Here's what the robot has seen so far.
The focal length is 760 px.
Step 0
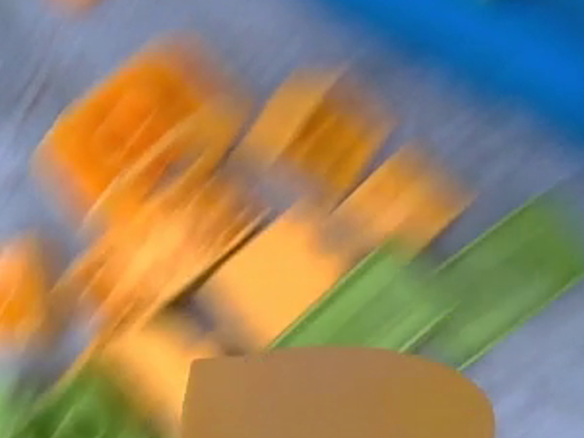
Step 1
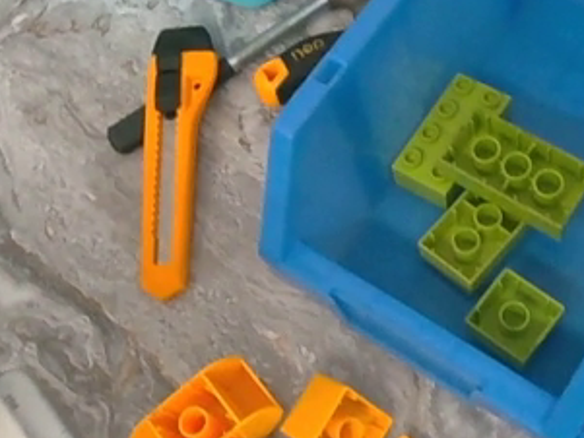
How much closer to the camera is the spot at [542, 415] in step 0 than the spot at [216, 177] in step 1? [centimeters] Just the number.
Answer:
18.0
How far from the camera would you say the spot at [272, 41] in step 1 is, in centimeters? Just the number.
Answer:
44.4
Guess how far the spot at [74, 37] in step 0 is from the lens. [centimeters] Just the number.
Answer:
30.6
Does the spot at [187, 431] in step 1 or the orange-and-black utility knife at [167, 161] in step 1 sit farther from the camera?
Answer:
orange-and-black utility knife at [167, 161] in step 1
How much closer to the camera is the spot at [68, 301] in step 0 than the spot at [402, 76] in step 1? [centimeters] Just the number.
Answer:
7.0
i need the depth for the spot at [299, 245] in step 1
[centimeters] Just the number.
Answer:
33.3
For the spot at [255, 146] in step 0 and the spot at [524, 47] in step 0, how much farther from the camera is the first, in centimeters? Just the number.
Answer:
4.4
